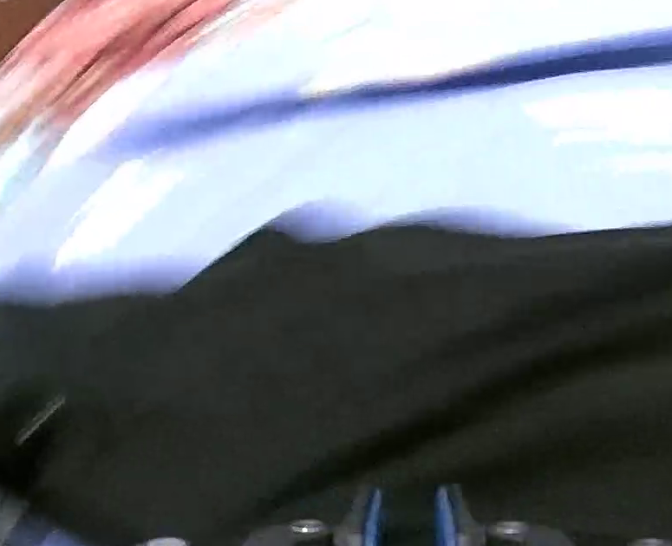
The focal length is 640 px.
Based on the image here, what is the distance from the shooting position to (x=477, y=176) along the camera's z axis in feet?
1.173

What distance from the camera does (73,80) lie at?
1.075 m

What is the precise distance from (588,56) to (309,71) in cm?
29.3

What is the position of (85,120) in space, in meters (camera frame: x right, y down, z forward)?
(-0.405, -0.256, 0.962)

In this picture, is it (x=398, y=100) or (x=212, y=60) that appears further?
(x=212, y=60)

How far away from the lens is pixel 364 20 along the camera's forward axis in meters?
0.636

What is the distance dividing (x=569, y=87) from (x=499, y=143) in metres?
0.099

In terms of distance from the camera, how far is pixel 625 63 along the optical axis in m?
0.434

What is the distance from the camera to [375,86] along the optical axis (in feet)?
1.835

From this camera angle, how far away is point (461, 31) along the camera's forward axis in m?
0.527

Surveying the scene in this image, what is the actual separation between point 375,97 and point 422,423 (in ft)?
1.389

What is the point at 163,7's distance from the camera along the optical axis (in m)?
1.103

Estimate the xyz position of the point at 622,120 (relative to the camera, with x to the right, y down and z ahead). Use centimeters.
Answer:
(17.2, -9.9, 35.6)

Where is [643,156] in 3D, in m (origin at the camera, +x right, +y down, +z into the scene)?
(0.160, -0.066, 0.307)

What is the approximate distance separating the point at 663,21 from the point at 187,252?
389mm

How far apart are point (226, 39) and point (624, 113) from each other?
611 millimetres

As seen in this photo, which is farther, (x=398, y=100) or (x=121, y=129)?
(x=121, y=129)

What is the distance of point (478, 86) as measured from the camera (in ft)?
1.635

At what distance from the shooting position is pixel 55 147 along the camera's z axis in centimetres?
97.4

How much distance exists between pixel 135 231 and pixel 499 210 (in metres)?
0.331
